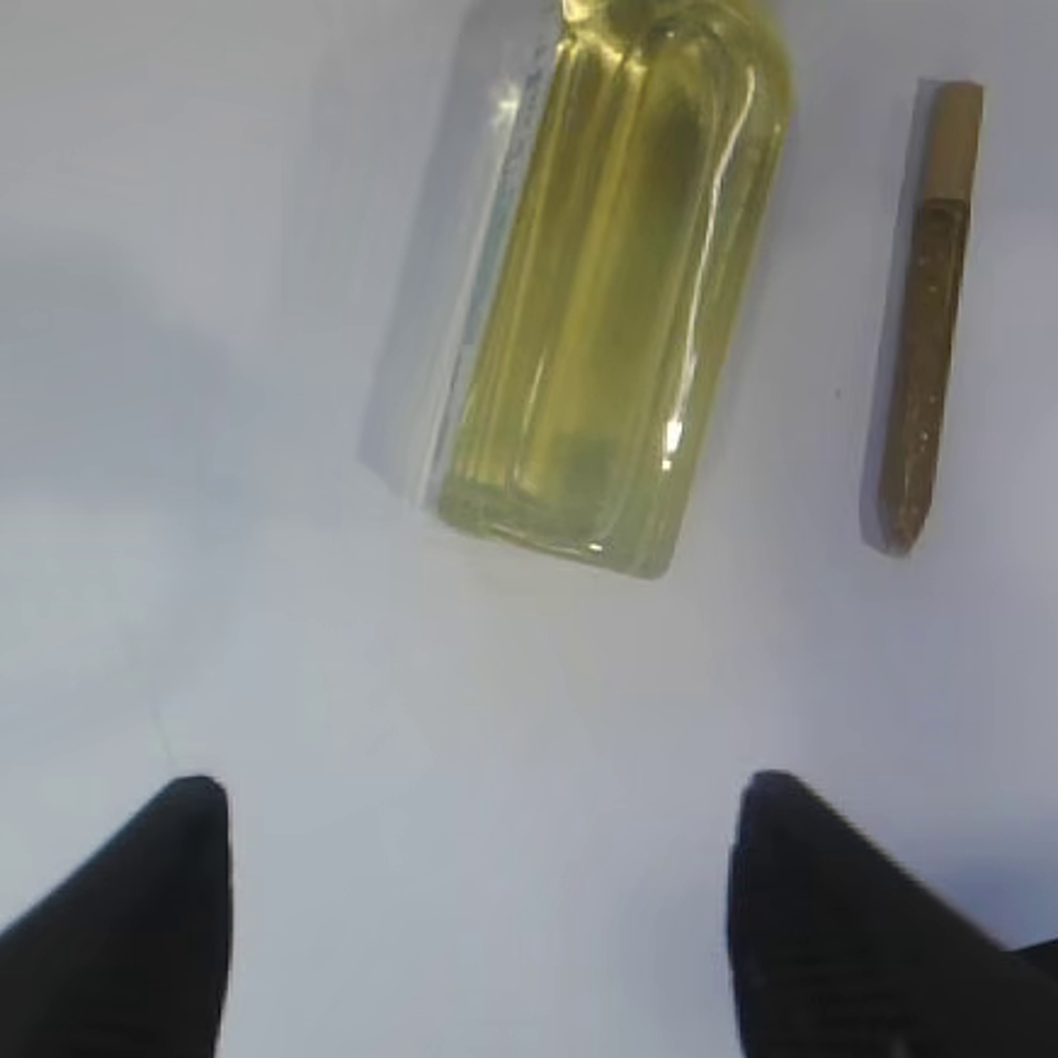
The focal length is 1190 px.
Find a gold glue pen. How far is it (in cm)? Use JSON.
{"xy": [925, 302], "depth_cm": 33.0}
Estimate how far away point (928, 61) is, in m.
0.336
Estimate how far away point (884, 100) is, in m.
0.336
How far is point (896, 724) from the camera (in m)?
0.348
